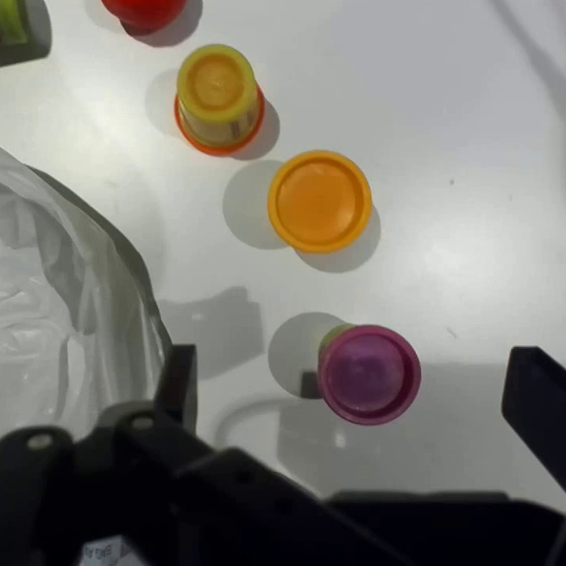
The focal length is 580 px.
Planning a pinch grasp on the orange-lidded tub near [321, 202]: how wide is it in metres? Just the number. 0.050
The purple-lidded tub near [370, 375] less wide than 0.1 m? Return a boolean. True
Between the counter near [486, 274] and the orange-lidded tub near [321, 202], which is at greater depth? counter
